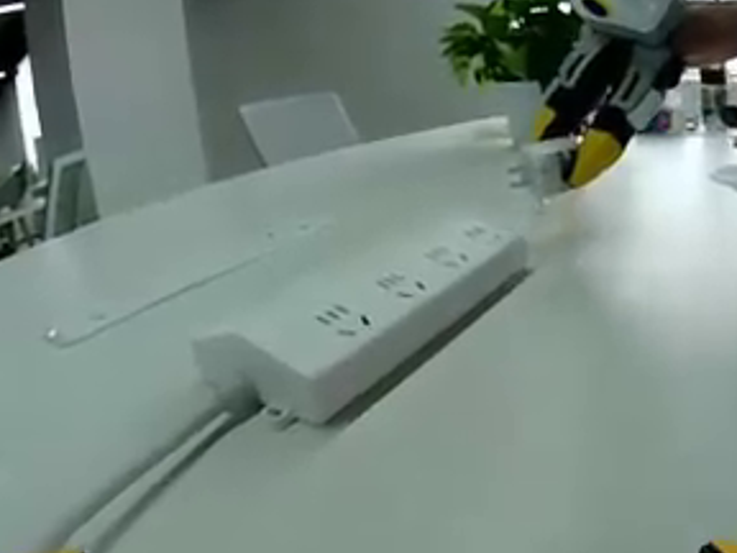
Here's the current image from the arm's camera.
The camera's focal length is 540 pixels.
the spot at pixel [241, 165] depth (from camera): 370.0 centimeters
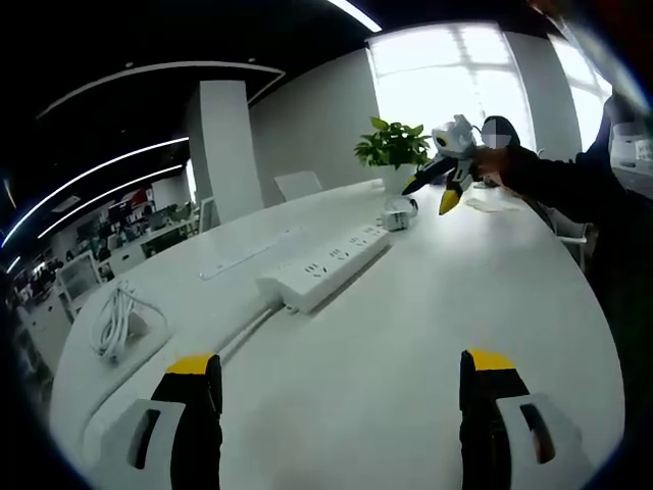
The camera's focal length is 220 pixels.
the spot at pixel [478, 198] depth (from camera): 63.8 centimeters
